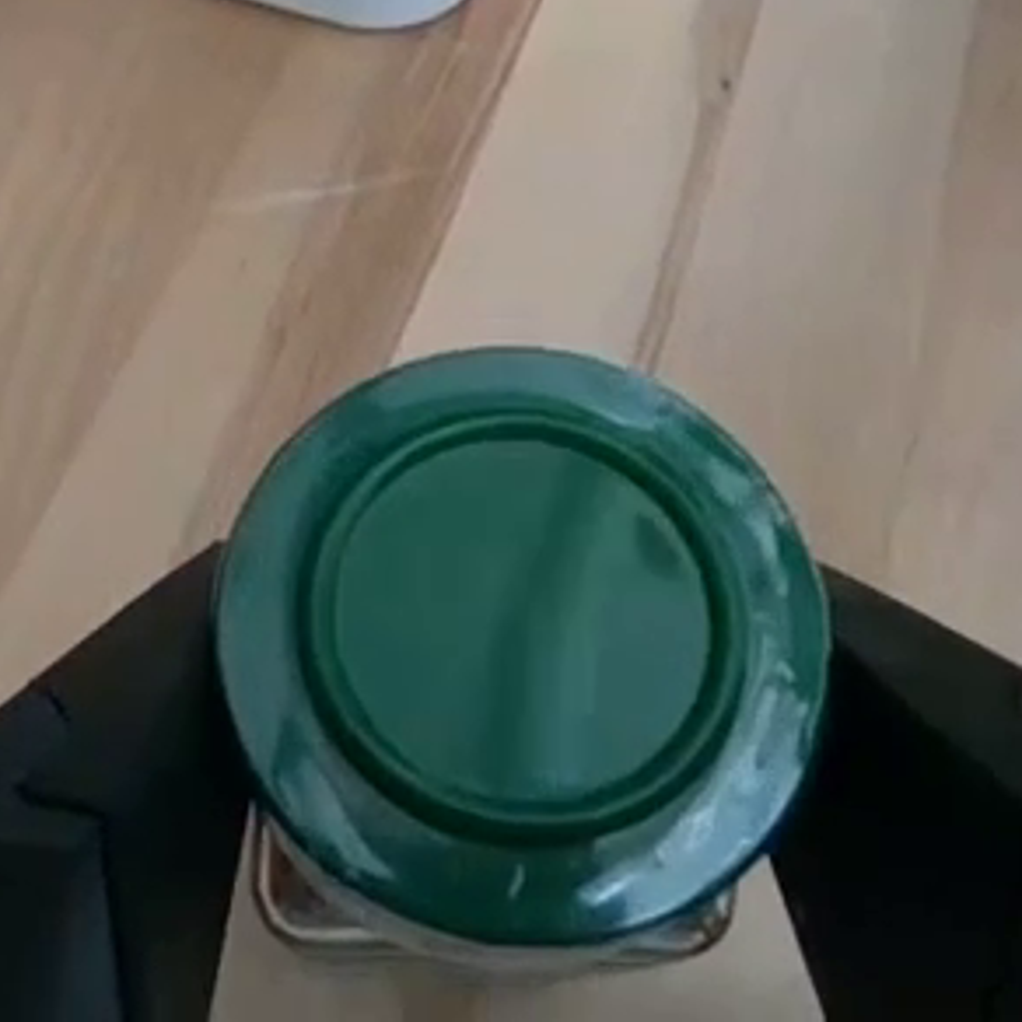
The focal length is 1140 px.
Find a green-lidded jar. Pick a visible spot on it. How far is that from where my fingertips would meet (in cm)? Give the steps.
Where the fingertips would meet: at (490, 591), depth ≈ 10.9 cm
Green-lidded jar: at (526, 638), depth ≈ 7.7 cm
Forward = object depth - fingertip depth = 7.7 - 10.9 = -3.2 cm
Right of the fingertips ≈ -0.1 cm
Down from the fingertips ≈ -0.2 cm
Total distance = √(forward² + right² + down²) = √((-3.2)² + (-0.1)² + (-0.2)²) = 3.2 cm
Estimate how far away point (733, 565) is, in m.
0.079
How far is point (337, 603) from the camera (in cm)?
7.9
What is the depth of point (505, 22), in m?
0.253
